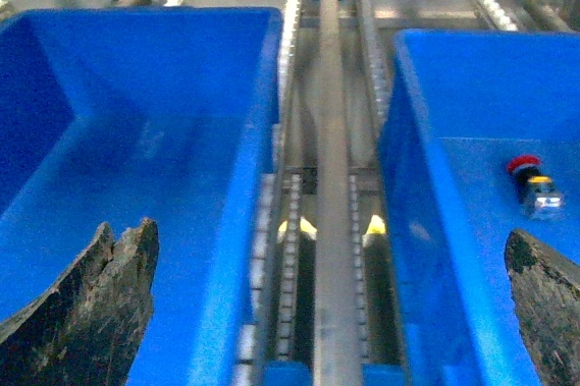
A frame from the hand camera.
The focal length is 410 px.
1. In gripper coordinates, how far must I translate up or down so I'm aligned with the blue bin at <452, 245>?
Down 4.6in.
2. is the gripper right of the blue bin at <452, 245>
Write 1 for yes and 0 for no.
0
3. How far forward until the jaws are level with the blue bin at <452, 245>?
Roughly 4.7in.
